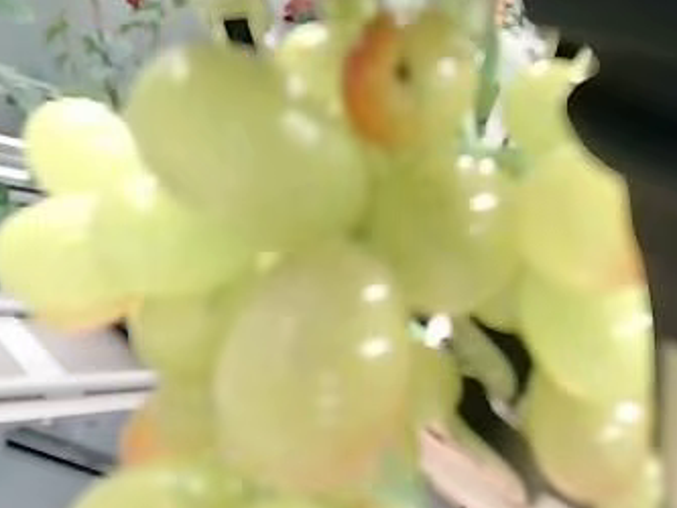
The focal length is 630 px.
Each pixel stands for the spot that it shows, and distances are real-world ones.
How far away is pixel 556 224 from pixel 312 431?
0.06m

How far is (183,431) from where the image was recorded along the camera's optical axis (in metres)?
0.13

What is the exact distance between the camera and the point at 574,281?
11.6cm

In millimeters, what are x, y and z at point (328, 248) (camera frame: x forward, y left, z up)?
(109, 1, 1)

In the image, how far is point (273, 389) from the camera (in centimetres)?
10.1

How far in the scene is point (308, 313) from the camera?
0.10 meters

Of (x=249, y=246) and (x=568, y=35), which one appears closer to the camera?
(x=568, y=35)

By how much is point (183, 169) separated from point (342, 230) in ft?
0.09

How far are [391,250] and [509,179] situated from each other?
0.089ft

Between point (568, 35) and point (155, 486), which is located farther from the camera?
point (155, 486)

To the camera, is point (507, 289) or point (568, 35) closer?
point (568, 35)

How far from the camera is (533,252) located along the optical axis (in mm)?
119

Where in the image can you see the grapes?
(316, 348)

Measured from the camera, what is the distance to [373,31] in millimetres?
118

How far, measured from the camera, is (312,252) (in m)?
0.11

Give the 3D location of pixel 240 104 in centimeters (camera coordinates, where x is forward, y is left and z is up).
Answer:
(10.0, 1.4, 2.1)

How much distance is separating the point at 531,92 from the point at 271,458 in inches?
3.65

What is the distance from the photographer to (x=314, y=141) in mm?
102
